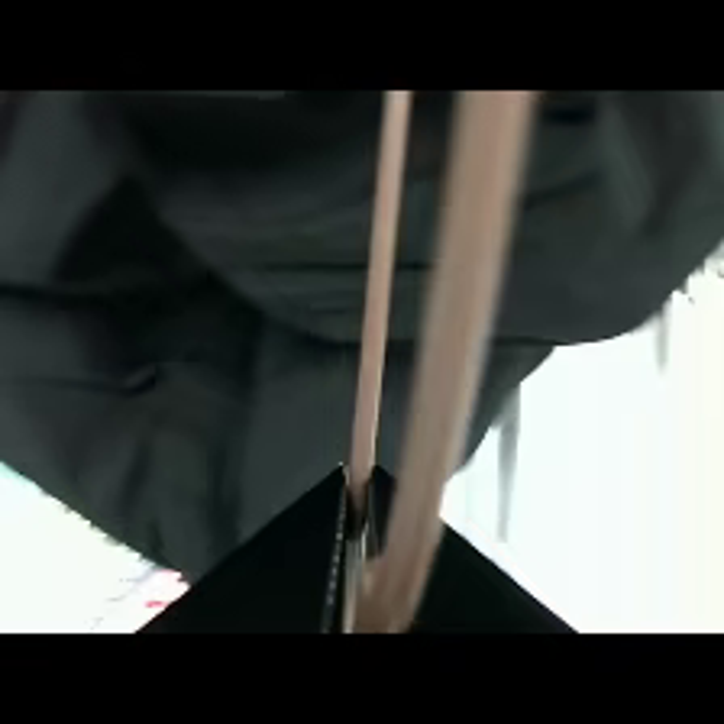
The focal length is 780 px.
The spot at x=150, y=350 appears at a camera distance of 0.336 meters.
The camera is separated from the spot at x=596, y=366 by 0.389 meters.
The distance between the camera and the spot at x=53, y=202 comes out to 0.276 meters.
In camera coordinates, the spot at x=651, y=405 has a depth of 0.394 meters.
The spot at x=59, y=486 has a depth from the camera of 0.326 meters.
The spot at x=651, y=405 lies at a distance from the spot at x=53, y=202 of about 0.296 meters.
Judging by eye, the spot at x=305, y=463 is 0.313 meters from the camera.
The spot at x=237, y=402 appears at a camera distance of 0.335 meters.
